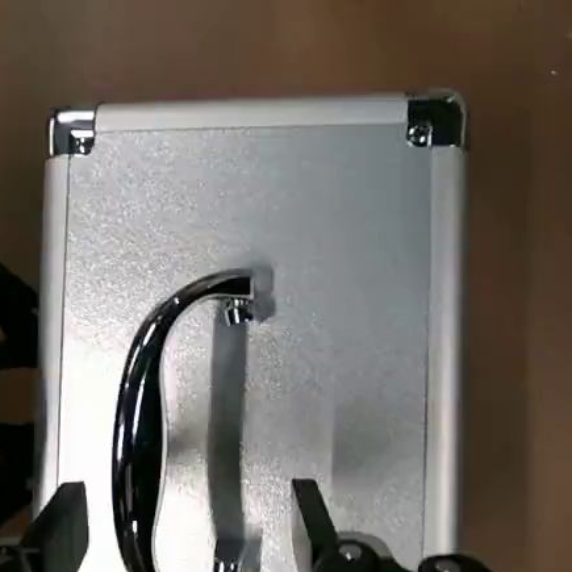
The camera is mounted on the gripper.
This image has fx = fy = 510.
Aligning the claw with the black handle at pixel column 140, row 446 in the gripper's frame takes 17 millimetres to the left and 13 millimetres up.
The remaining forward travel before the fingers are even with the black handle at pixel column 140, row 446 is 8 millimetres.
